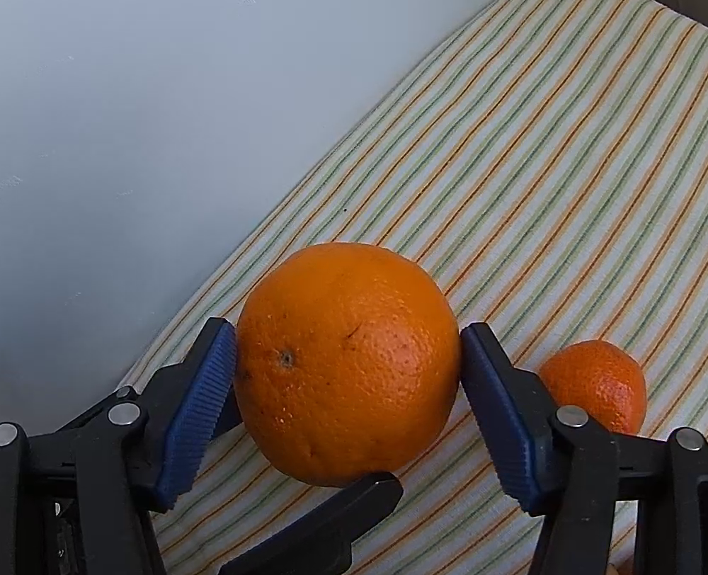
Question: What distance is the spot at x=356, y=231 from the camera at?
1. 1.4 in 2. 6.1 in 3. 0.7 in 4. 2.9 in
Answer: 2

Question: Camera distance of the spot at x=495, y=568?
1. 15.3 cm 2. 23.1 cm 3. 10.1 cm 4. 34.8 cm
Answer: 3

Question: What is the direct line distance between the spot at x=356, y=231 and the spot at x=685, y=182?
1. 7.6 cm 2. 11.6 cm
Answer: 2

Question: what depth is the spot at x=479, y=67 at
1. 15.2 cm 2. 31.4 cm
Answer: 1

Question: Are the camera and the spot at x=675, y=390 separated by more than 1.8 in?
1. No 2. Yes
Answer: 2

